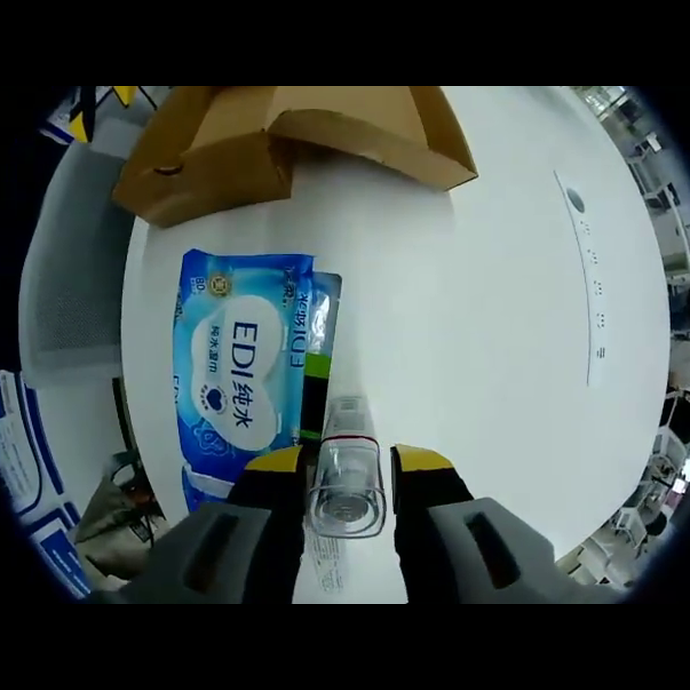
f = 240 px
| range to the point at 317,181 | 18.4 cm |
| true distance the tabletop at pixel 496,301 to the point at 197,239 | 29.0 cm |
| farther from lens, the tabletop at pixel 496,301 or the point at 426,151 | the tabletop at pixel 496,301 |
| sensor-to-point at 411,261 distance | 18.4 cm |
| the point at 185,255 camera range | 14.3 cm |
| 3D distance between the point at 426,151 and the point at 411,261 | 9.2 cm |
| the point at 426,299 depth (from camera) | 18.5 cm |
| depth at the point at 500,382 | 18.4 cm |
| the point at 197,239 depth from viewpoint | 19.1 cm |
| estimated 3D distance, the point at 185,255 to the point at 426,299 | 19.2 cm |
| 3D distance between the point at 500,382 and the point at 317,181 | 24.9 cm |
